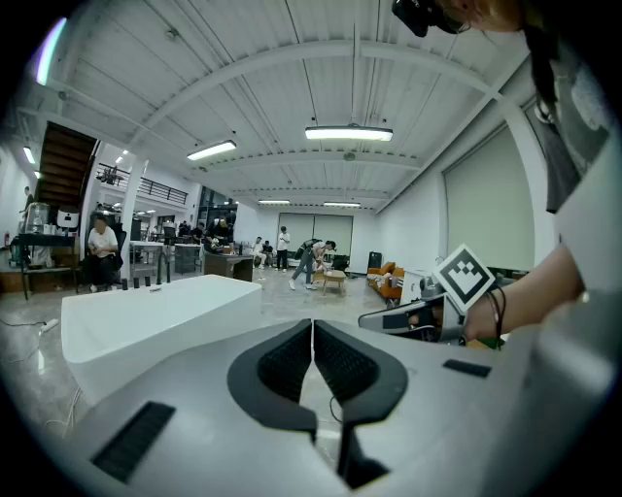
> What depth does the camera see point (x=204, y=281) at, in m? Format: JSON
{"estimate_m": 1.287}
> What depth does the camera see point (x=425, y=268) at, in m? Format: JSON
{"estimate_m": 2.438}
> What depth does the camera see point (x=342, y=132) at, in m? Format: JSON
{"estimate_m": 1.681}
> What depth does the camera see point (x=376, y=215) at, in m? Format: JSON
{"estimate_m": 5.026}
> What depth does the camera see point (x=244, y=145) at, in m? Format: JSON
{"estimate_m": 2.488}
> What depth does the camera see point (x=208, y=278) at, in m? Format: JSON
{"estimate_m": 1.443}
